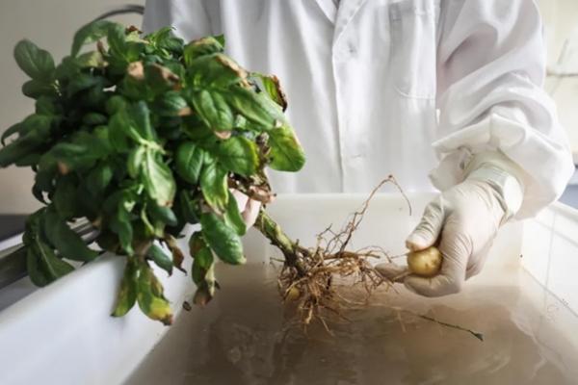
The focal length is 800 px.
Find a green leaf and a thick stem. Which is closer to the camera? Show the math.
Green leaf: pixel (41, 253), depth ≈ 84.8 cm
Thick stem: pixel (279, 241), depth ≈ 100.6 cm
Comparison: 84.8 < 100.6
Answer: green leaf
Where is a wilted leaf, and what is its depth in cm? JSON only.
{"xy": [152, 296], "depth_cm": 79.4}
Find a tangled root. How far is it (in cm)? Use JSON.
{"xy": [330, 269], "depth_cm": 102.9}
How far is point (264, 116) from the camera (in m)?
0.78
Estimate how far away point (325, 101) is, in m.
1.36
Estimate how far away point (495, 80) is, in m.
1.24
